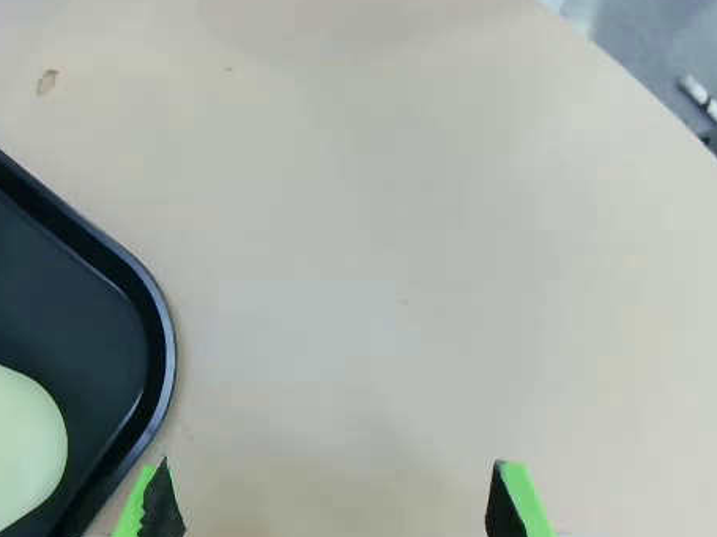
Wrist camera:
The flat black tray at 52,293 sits 9.1 in from the camera.
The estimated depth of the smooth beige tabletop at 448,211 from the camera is 11.1 in.
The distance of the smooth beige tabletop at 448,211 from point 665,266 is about 5.4 in.
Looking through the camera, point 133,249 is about 9.8 in away.
